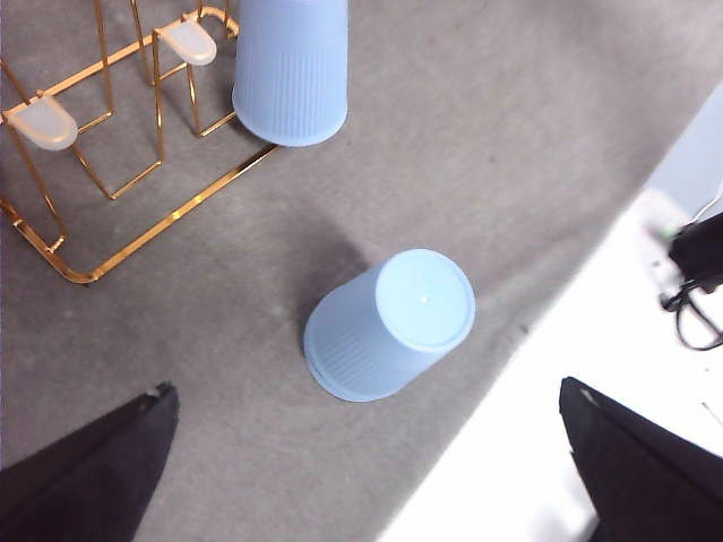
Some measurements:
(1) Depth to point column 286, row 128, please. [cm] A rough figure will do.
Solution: It's 36 cm away.
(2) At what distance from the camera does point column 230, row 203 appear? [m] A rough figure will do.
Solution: The depth is 0.39 m.
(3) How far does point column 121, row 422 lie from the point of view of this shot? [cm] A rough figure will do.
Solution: 10 cm or so.
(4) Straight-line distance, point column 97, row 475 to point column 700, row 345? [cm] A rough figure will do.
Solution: Close to 53 cm.
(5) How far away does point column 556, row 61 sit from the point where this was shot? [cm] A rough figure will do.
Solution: Approximately 55 cm.
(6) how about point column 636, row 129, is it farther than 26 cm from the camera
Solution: Yep.
